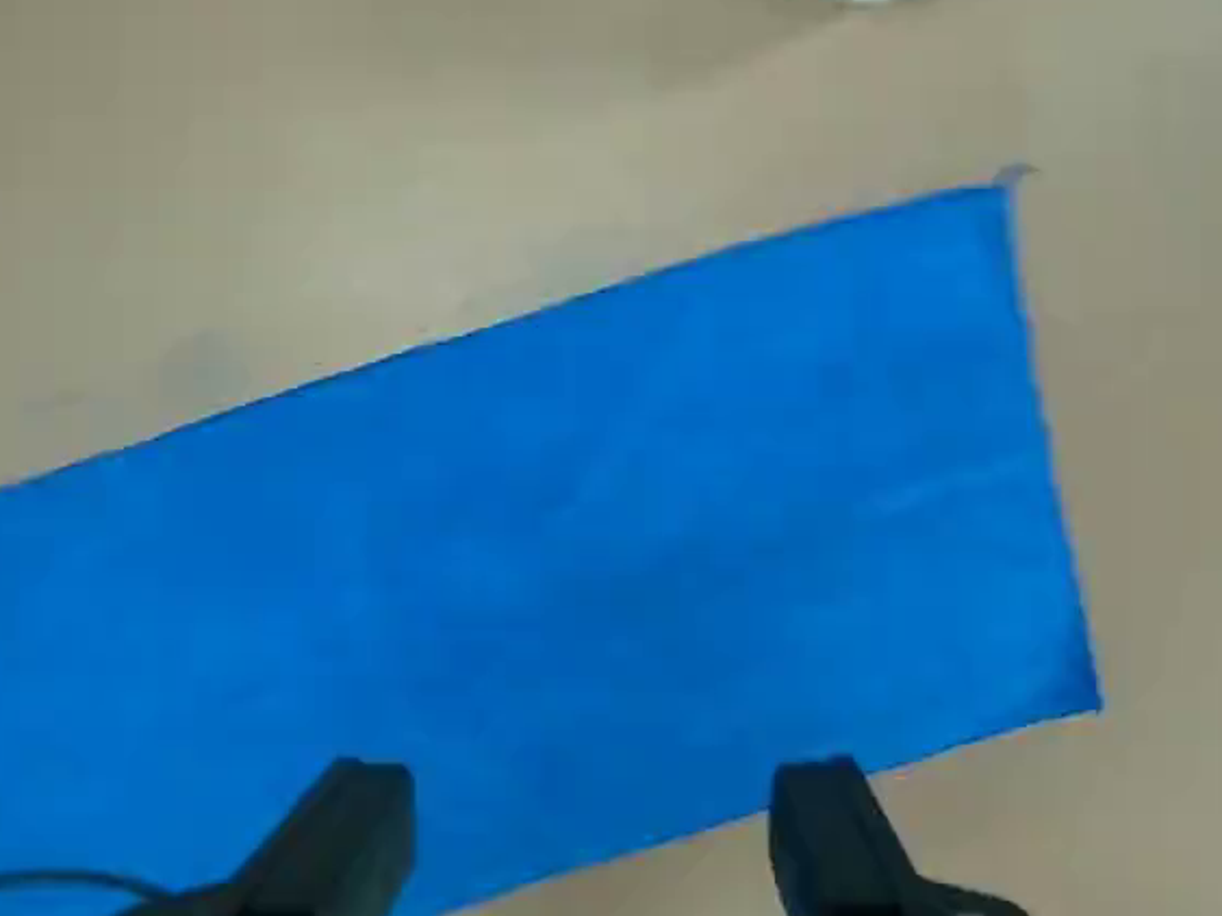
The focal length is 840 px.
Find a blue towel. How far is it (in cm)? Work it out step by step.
Pixel: (710, 522)
Edges: (422, 349), (584, 862)
Size in the image = sqrt((584 - 422)^2 + (862 - 349)^2) = 538 px
Physical size ≈ 33.7 cm
Distance = focal length * physical size / size in the image = 840 * 33.7 / 538 = 52.6 cm
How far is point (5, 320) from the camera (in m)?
0.459
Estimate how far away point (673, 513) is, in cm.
50.1
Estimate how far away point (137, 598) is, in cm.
48.9
